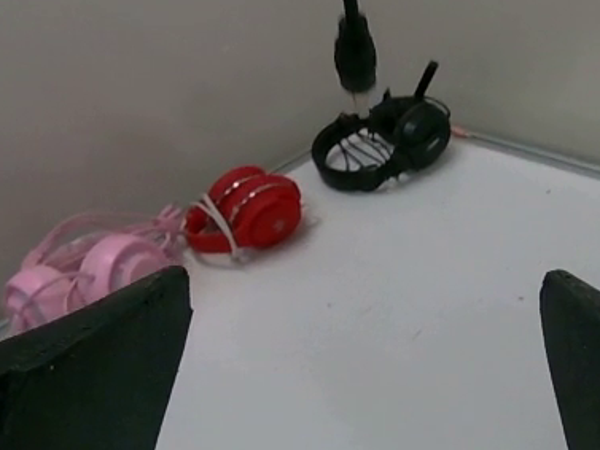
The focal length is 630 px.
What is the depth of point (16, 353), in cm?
9.1
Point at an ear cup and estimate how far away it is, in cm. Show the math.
Position in the image: (120, 259)
Edges: (77, 280), (153, 243)
Apparent size = √((153 - 77)² + (280 - 243)²) = 85 px
Physical size ≈ 8.2 cm
Distance = focal length × physical size / apparent size = 630 × 8.2 / 85 = 60.8 cm
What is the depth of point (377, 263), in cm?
68.3
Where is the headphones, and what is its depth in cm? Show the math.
Position in the image: (412, 124)
Edges: (322, 178), (445, 105)
Apparent size = √((445 - 322)² + (178 - 105)²) = 143 px
Physical size ≈ 19.0 cm
Distance = focal length × physical size / apparent size = 630 × 19.0 / 143 = 83.7 cm
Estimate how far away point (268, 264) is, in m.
0.71
